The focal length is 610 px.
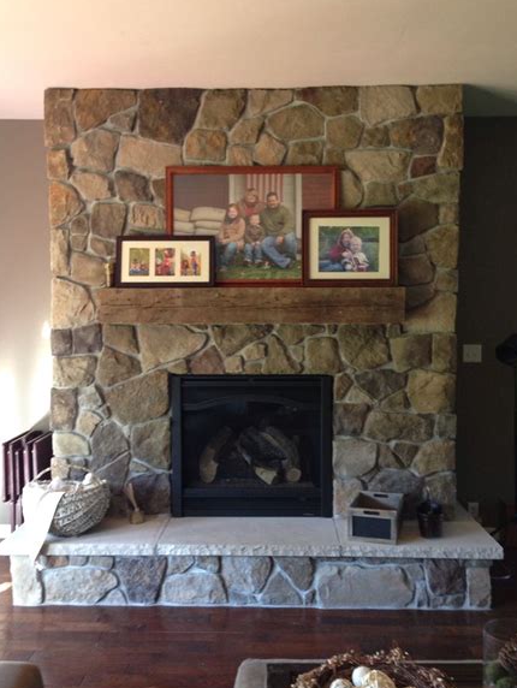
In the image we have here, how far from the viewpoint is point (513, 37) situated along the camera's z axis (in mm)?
2505

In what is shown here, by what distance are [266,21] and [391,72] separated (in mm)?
764

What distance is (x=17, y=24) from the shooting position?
2.39 metres

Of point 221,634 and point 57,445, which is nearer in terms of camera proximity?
point 221,634

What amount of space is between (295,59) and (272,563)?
2244 millimetres

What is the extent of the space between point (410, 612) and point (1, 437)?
8.08ft

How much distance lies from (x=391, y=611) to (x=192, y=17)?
261cm

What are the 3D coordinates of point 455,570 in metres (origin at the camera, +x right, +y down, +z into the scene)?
(0.88, 1.02, 2.71)

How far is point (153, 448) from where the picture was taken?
10.1 feet

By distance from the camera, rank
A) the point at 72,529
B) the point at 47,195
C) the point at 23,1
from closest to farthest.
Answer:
the point at 23,1, the point at 72,529, the point at 47,195

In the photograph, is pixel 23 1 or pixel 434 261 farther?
pixel 434 261

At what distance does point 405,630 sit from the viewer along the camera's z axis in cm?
253

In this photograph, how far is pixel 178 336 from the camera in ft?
10.0

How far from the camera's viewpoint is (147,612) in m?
2.69

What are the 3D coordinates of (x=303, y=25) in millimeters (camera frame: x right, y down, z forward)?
(176, -1238, 2381)

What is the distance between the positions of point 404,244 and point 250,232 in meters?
0.76

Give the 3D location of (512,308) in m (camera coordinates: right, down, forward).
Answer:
(1.45, -0.20, 3.46)

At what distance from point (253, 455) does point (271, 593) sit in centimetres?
75

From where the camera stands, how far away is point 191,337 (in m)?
3.05

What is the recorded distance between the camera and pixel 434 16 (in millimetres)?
2321

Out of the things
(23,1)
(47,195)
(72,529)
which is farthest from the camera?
(47,195)

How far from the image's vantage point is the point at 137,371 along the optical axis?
10.1 feet

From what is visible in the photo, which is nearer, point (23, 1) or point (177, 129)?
point (23, 1)
